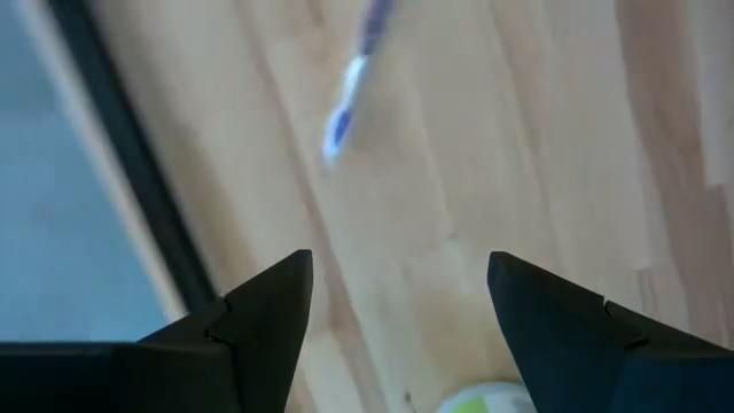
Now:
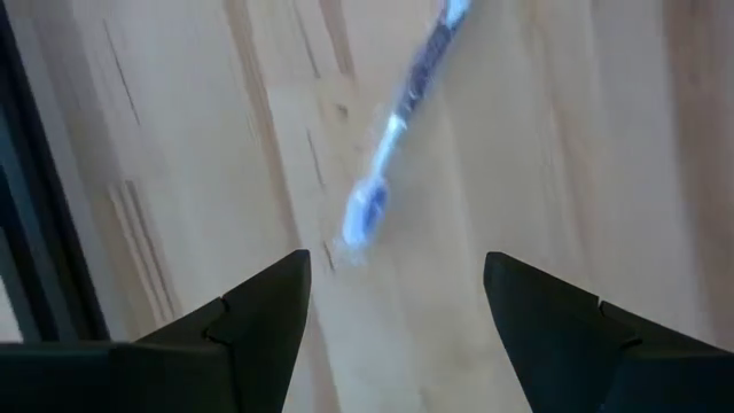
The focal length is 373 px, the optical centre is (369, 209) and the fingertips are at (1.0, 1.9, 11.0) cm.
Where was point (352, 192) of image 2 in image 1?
[329, 116]
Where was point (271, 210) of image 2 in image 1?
[276, 135]
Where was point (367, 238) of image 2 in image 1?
[340, 147]
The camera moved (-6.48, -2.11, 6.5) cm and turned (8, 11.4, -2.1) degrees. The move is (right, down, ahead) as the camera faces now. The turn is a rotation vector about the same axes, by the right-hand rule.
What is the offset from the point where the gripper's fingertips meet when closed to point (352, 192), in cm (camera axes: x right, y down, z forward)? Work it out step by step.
Same point in image 1: (329, 116)
Lens distortion: small
With the camera's turn undone = (329, 116) rotated by (-8, -11.4, 2.1) degrees = (256, 165)
Disparity in x = 256 − 352 = -96 px
Pixels from centre = 256 − 369 = -113 px
Depth = (focal length × move right − pixels from centre × move ahead) / disparity = (373 × (-6.48) − (-113) × 6.5) / (-96) = (-2417.04 − (-734.5)) / (-96) = -1682.54 / (-96) = 17.5 cm
Right of the camera = (x − centre x) × depth / focal length = (352 − 369) × 17.5 / 373 = -0.8 cm
Down from the camera = (y − centre y) × depth / focal length = (192 − 209) × 17.5 / 373 = -0.8 cm
From the fingertips = (right, down, depth) − fingertips = (-0.8, -0.8, 17.5) − (1.0, 1.9, 11.0) = (-1.8, -2.7, 6.5) cm
Between the fingers? no
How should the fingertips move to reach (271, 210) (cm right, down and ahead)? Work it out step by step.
Same point in image 1: (276, 135)
Lens distortion: small
With the camera's turn undone = (276, 135) rotated by (-8, -11.4, 2.1) degrees = (197, 180)
Disparity in x = 197 − 271 = -74 px
Pixels from centre = 197 − 369 = -172 px
Depth = (focal length × move right − pixels from centre × move ahead) / disparity = (373 × (-6.48) − (-172) × 6.5) / (-74) = (-2417.04 − (-1118)) / (-74) = -1299.04 / (-74) = 17.6 cm
Right of the camera = (x − centre x) × depth / focal length = (271 − 369) × 17.6 / 373 = -4.6 cm
Down from the camera = (y − centre y) × depth / focal length = (210 − 209) × 17.6 / 373 = 0.0 cm
From the fingertips = (right, down, depth) − fingertips = (-4.6, 0.0, 17.6) − (1.0, 1.9, 11.0) = (-5.6, -1.9, 6.6) cm
Between the fingers? no
